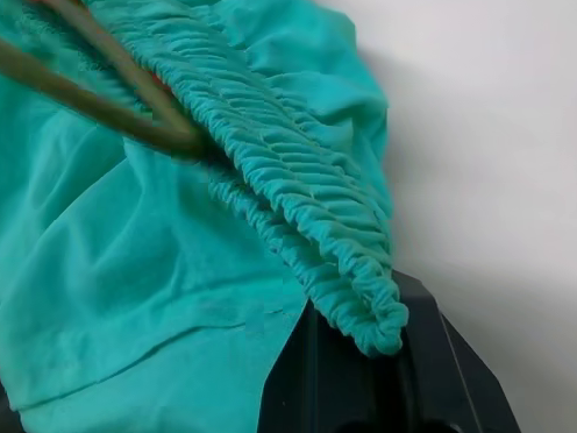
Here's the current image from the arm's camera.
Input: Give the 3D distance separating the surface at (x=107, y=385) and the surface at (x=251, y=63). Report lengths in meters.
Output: 0.091 m
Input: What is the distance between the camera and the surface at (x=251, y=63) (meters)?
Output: 0.120 m
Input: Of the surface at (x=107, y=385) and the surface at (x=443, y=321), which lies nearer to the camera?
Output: The surface at (x=443, y=321)
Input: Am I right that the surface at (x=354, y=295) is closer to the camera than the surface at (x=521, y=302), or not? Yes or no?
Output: Yes
